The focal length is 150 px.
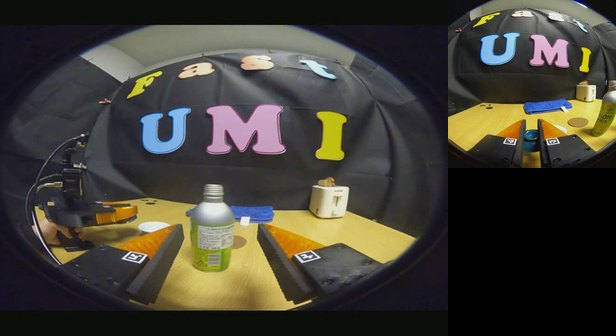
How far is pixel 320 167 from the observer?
1.928 ft

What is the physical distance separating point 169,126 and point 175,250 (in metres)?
0.735

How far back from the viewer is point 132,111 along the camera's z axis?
0.726 meters

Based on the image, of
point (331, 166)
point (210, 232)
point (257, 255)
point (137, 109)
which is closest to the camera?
point (210, 232)

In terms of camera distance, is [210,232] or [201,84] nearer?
[210,232]

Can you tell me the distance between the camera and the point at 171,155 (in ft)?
2.466

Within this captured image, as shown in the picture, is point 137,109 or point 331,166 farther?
point 137,109

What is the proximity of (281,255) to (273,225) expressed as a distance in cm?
44.4

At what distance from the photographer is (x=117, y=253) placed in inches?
2.39

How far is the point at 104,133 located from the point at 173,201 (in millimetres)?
600

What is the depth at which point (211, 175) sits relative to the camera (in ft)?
2.370

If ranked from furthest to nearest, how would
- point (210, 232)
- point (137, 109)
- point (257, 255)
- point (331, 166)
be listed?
point (137, 109)
point (331, 166)
point (257, 255)
point (210, 232)

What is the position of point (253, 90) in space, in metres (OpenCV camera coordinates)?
(0.147, -0.442, 0.633)

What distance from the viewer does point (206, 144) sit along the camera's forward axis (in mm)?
708

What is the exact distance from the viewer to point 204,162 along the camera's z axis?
2.362 ft

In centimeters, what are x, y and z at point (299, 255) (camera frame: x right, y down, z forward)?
(4.7, 6.1, 6.7)

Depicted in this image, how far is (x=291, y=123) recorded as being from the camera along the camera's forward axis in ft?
1.979

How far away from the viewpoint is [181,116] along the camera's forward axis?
70.4cm

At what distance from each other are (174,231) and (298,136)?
658 millimetres

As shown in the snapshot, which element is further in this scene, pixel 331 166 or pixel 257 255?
pixel 331 166

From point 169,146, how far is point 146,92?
0.477m

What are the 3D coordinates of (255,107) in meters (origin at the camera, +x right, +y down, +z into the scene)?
(0.147, -0.325, 0.637)

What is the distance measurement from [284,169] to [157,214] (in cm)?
59.7
